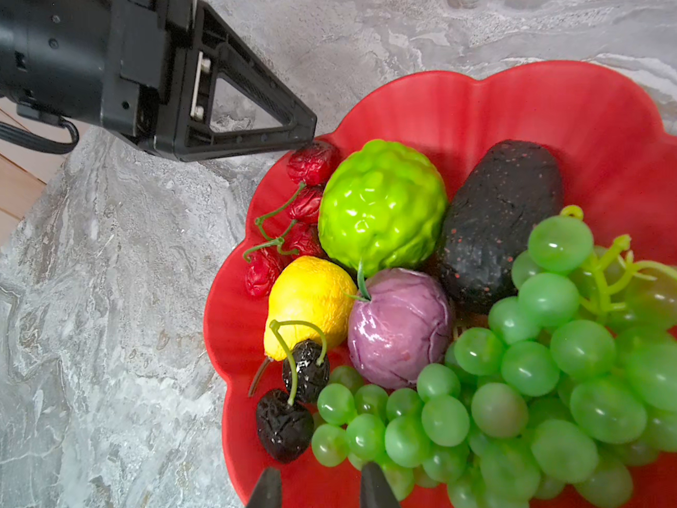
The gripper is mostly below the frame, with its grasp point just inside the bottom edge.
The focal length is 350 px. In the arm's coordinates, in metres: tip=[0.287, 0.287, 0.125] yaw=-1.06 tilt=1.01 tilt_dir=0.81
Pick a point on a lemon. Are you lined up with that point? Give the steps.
Lemon: pixel (308, 297)
Where the gripper would land if lowered vertically: (402, 478)
Offset right in the picture ≈ -0.029 m
Offset up in the picture ≈ 0.081 m
Picture right, in the arm's axes = (cos(yaw), sin(yaw)) = (cos(-1.06), sin(-1.06)) = (0.489, -0.872)
Picture up, in the arm's axes = (-sin(yaw), cos(yaw)) = (0.872, 0.489)
Move = offset right · picture right + offset up · picture up = -0.029 · (0.489, -0.872) + 0.081 · (0.872, 0.489) = (0.056, 0.065) m
Goal = tip + move = (0.287, 0.287) + (0.056, 0.065) = (0.343, 0.352) m
Length of the move = √(0.056² + 0.065²) = 0.086 m
Lined up (within 0.02 m)? 0.086 ≥ 0.02, so no
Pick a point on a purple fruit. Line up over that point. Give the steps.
Purple fruit: pixel (398, 335)
Where the gripper would land if lowered vertically: (402, 478)
Offset right in the picture ≈ 0.016 m
Offset up in the picture ≈ 0.054 m
Picture right, in the arm's axes = (cos(yaw), sin(yaw)) = (cos(-1.06), sin(-1.06)) = (0.489, -0.872)
Picture up, in the arm's axes = (-sin(yaw), cos(yaw)) = (0.872, 0.489)
Move = offset right · picture right + offset up · picture up = 0.016 · (0.489, -0.872) + 0.054 · (0.872, 0.489) = (0.055, 0.012) m
Goal = tip + move = (0.287, 0.287) + (0.055, 0.012) = (0.342, 0.299) m
Length of the move = √(0.055² + 0.012²) = 0.056 m
Lined up before moving (within 0.02 m)? 0.056 ≥ 0.02, so no
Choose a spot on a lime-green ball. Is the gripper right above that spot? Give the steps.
Lime-green ball: pixel (381, 205)
Where the gripper would land if lowered vertically: (402, 478)
Offset right in the picture ≈ 0.018 m (measured in the arm's xy plane; from this camera angle, the point appears left of the landing spot)
Offset up in the picture ≈ 0.109 m
Picture right, in the arm's axes = (cos(yaw), sin(yaw)) = (cos(-1.06), sin(-1.06)) = (0.489, -0.872)
Picture up, in the arm's axes = (-sin(yaw), cos(yaw)) = (0.872, 0.489)
Move = offset right · picture right + offset up · picture up = 0.018 · (0.489, -0.872) + 0.109 · (0.872, 0.489) = (0.104, 0.038) m
Goal = tip + move = (0.287, 0.287) + (0.104, 0.038) = (0.391, 0.325) m
Length of the move = √(0.104² + 0.038²) = 0.111 m
Lined up (within 0.02 m)? 0.111 ≥ 0.02, so no
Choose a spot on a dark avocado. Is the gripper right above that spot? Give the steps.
Dark avocado: pixel (501, 222)
Where the gripper would land if lowered vertically: (402, 478)
Offset right in the picture ≈ 0.067 m
Offset up in the picture ≈ 0.094 m
Picture right, in the arm's axes = (cos(yaw), sin(yaw)) = (cos(-1.06), sin(-1.06)) = (0.489, -0.872)
Picture up, in the arm's axes = (-sin(yaw), cos(yaw)) = (0.872, 0.489)
Move = offset right · picture right + offset up · picture up = 0.067 · (0.489, -0.872) + 0.094 · (0.872, 0.489) = (0.115, -0.012) m
Goal = tip + move = (0.287, 0.287) + (0.115, -0.012) = (0.402, 0.275) m
Length of the move = √(0.115² + (-0.012)²) = 0.116 m
Lined up (within 0.02 m)? 0.116 ≥ 0.02, so no
